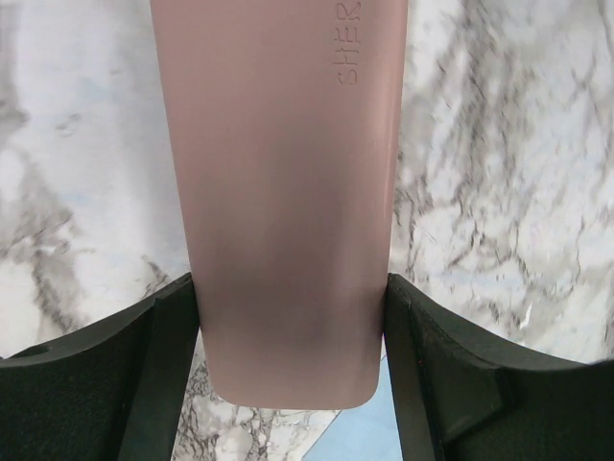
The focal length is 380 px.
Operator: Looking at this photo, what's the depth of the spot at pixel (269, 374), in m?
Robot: 0.15 meters
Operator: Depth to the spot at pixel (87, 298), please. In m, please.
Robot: 0.19 meters
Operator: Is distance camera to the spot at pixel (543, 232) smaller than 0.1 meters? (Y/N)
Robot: N
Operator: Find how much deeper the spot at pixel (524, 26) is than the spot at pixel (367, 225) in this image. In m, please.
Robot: 0.08 meters
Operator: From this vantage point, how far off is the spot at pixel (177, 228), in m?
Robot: 0.19 meters
